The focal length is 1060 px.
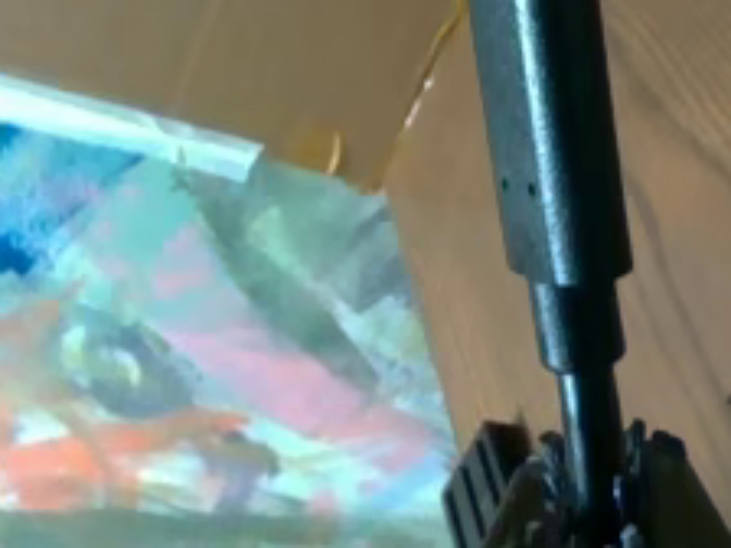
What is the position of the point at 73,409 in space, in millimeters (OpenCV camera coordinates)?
(-260, 121, 1065)

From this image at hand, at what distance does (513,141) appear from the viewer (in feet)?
0.30

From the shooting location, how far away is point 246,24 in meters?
0.84

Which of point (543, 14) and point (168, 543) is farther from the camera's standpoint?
point (168, 543)

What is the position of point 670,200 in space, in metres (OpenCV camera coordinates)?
(0.151, -0.035, 0.507)

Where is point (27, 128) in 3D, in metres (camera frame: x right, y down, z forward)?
(-0.258, -0.116, 0.884)

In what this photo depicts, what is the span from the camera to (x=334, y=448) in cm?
114.1

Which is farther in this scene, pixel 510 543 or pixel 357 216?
pixel 357 216

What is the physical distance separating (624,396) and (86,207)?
561mm

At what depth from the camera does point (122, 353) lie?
3.384 ft

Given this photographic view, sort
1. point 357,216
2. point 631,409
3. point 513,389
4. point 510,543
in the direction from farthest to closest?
point 357,216 > point 513,389 > point 631,409 > point 510,543

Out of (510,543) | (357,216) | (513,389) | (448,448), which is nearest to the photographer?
(510,543)

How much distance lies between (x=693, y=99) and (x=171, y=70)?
0.47 m

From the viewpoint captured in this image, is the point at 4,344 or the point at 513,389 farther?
the point at 4,344

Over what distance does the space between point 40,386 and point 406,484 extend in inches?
15.18

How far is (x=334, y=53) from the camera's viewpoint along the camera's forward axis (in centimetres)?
86.2

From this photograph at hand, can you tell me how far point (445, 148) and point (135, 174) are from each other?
26.9 cm

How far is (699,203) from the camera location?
48.6 cm

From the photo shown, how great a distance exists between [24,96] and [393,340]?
40.5cm

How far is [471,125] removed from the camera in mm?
770

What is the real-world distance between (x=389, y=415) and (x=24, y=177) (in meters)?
0.43

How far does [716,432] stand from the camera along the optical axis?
44.0cm

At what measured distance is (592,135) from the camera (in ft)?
0.29
